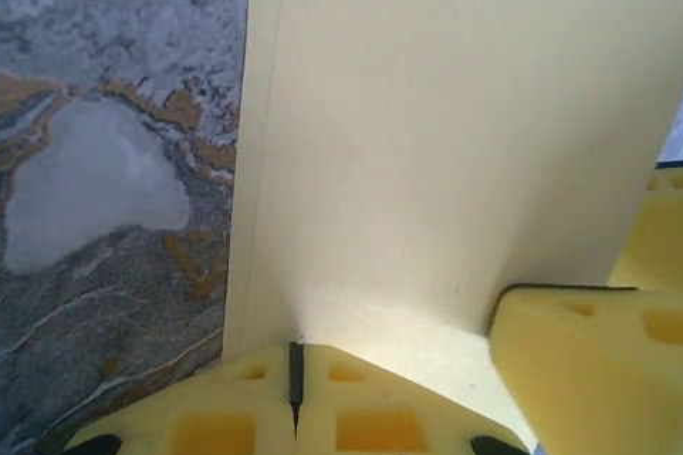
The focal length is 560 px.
the paper sheet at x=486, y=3 sideways distance from gripper: 1.1 inches to the right
range to the paper sheet: 3.2 inches
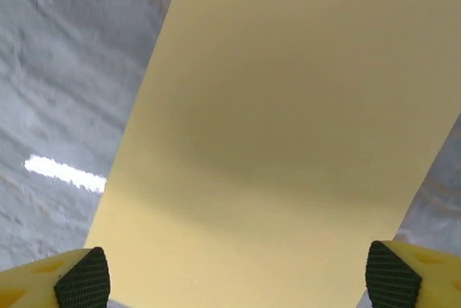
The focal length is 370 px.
the yellow paper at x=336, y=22 sideways distance from gripper: 1.2 inches to the right
range to the yellow paper: 4.4 inches
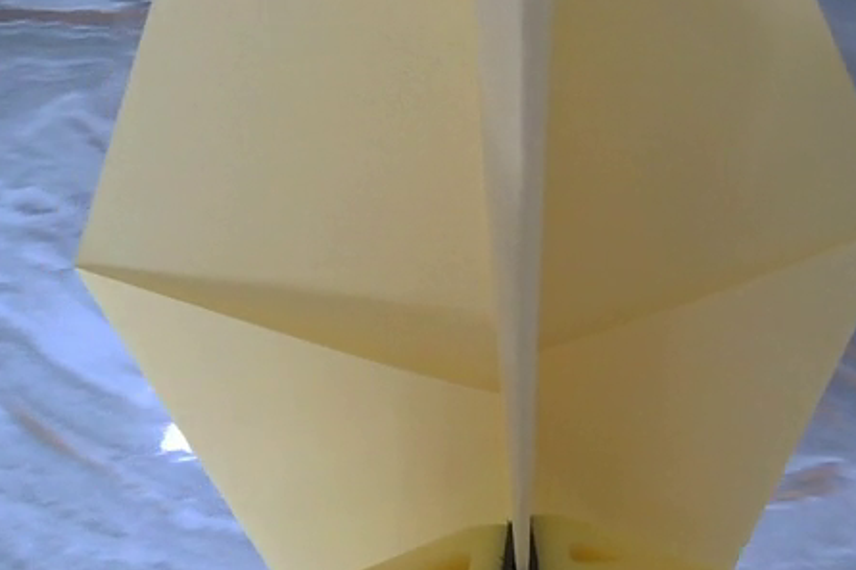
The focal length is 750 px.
the paper at x=498, y=213 sideways distance from gripper: 0.1 inches to the left
range to the paper at x=498, y=213: 4.1 inches
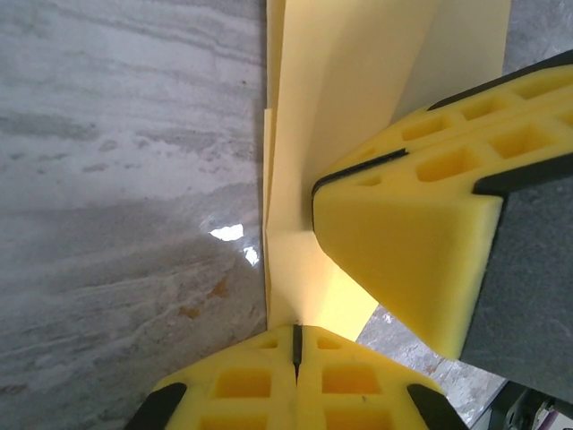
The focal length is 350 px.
the yellow sheet at x=354, y=60 sideways distance from gripper: 0.5 inches to the right
range to the yellow sheet at x=354, y=60: 3.2 inches
